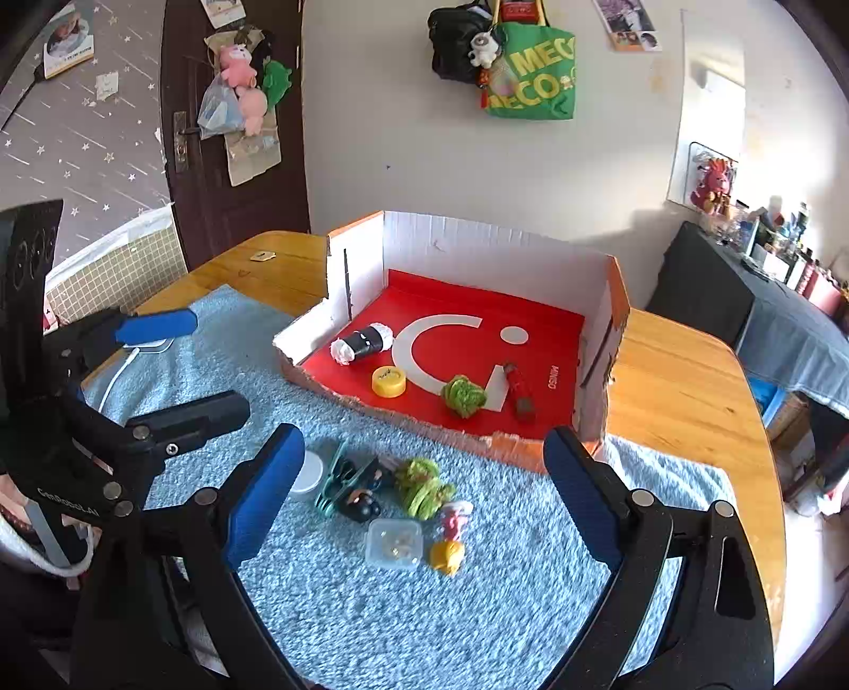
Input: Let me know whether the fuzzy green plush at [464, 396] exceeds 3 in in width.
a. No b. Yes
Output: a
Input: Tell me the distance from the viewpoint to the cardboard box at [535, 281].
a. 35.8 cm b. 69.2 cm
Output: a
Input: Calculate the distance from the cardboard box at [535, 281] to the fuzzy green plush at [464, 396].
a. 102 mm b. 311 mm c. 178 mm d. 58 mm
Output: c
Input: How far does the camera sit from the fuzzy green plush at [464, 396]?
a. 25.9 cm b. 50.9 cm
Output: a
